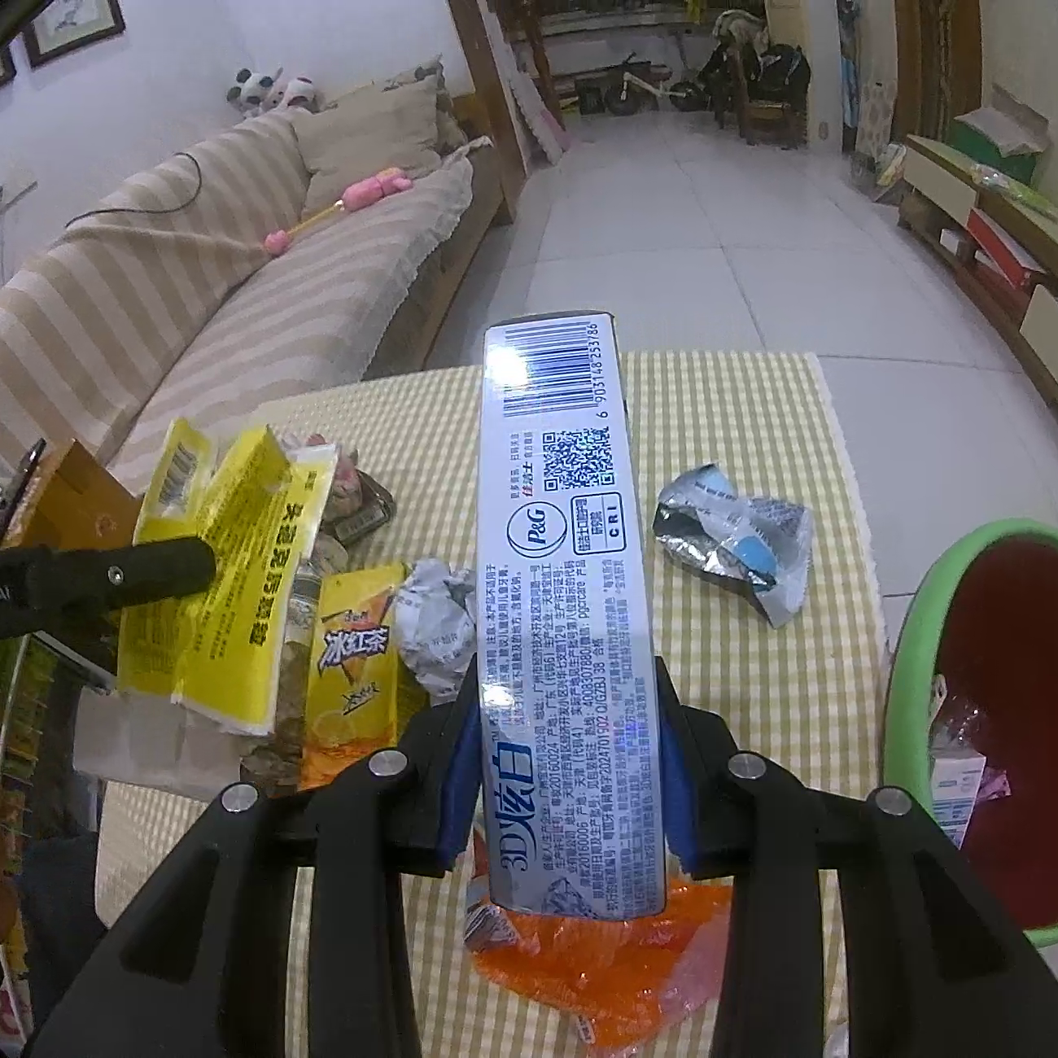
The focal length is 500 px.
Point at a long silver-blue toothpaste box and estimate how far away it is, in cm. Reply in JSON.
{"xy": [557, 487], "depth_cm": 11.3}
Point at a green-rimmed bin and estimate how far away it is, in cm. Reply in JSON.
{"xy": [903, 675], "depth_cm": 18.2}
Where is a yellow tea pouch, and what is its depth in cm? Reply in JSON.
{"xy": [355, 651], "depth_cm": 23.2}
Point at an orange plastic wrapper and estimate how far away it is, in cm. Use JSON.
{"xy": [608, 959], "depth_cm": 14.0}
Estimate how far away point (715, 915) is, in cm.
14.8
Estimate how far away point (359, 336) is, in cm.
67.7
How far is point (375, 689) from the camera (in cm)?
22.0
